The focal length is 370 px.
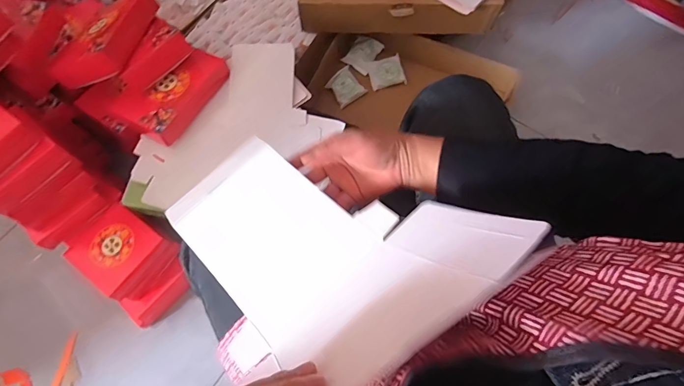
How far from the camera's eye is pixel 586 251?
0.207 metres

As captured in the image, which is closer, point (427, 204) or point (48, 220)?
point (427, 204)

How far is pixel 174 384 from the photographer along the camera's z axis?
2.472ft

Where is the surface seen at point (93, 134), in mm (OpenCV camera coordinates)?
(-550, -130, 826)

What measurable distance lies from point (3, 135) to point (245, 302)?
0.484 meters

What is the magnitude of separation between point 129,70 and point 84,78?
3.43 inches

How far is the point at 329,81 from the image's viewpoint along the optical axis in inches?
39.12

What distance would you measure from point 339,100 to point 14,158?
26.29 inches

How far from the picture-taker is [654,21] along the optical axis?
1112mm

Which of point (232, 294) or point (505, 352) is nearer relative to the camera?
point (505, 352)

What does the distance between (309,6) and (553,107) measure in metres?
0.723

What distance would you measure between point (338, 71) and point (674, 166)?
2.705 ft

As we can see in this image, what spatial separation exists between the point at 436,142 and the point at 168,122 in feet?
1.637

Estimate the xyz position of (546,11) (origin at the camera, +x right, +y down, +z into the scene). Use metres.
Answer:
(0.672, -0.598, 1.229)

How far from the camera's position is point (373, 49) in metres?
1.022

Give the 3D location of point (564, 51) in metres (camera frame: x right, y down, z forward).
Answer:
(0.752, -0.476, 1.263)

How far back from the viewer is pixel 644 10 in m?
1.118

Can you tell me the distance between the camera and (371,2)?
0.836 metres

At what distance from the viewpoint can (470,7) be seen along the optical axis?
2.695ft

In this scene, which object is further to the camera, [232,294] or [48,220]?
[48,220]

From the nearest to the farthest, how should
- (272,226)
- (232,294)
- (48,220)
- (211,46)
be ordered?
(232,294) < (272,226) < (48,220) < (211,46)

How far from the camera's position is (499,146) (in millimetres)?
380

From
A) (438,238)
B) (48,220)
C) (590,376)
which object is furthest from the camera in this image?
(48,220)
